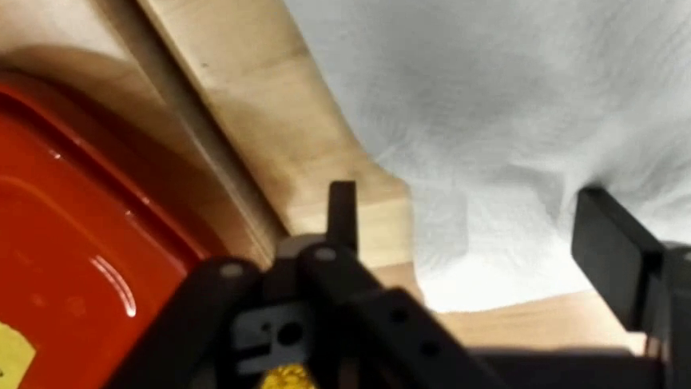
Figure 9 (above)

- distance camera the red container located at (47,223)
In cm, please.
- Roughly 18.3cm
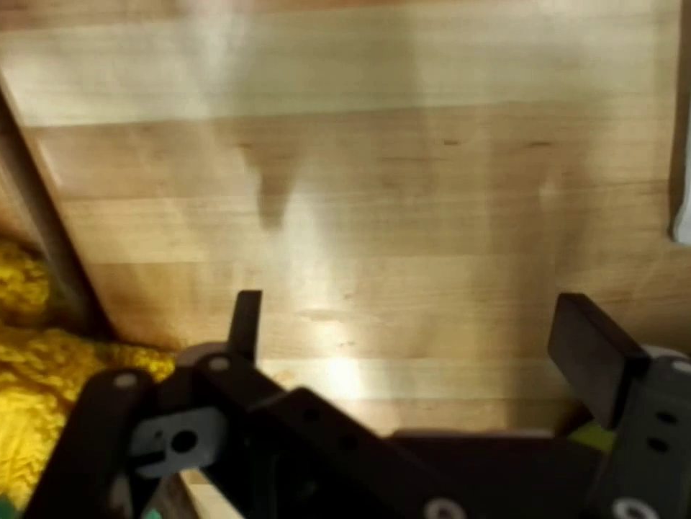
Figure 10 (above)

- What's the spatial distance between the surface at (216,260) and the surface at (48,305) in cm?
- Roughly 5.9cm
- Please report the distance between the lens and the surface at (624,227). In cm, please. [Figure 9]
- Roughly 14.2cm
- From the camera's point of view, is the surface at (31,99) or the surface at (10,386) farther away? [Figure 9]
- The surface at (10,386)
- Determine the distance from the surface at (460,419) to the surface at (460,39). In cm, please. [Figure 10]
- Roughly 16.8cm
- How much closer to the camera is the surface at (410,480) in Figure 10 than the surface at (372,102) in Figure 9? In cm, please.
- 8.3cm
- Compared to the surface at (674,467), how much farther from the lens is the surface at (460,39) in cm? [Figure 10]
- Roughly 5.1cm
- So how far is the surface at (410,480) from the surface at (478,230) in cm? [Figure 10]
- Roughly 11.0cm
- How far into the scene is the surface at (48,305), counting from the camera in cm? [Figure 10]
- Roughly 17.5cm
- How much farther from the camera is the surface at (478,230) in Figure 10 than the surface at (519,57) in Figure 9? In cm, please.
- 3.1cm
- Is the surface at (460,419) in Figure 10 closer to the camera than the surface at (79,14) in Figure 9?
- No
